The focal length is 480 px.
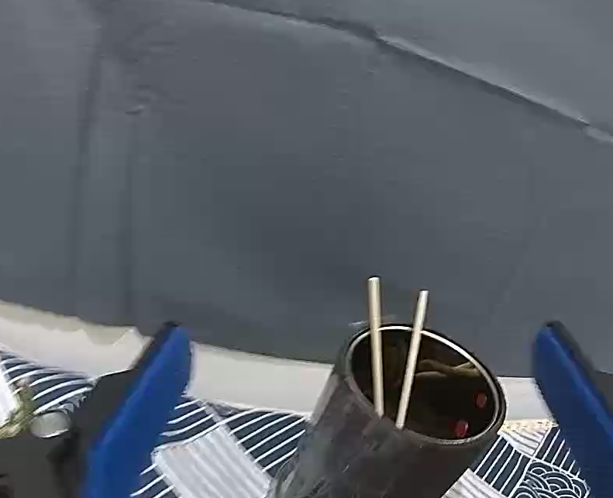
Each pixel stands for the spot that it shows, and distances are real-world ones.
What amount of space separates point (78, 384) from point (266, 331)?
18.4 cm

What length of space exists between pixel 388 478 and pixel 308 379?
245 millimetres

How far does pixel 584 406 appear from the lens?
0.274ft

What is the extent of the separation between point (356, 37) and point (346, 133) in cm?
7.3

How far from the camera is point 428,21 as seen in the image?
1.013 feet

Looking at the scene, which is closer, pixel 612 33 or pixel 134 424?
pixel 134 424

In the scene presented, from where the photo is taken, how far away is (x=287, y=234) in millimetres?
394

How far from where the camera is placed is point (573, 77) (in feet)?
1.106

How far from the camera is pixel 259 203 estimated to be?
1.235 feet

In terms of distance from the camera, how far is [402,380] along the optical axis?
310mm

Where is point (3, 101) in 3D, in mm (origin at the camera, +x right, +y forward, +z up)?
(-248, 314, 109)

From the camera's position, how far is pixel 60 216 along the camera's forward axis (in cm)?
36.9

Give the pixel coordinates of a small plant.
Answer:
[10,430]

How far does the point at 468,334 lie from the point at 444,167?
0.199 metres

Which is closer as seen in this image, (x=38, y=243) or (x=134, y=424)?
(x=134, y=424)

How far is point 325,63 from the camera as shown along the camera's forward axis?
32.1cm

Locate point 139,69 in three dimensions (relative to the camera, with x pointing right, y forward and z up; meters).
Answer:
(-0.124, 0.313, 0.126)

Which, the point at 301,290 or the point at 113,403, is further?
the point at 301,290
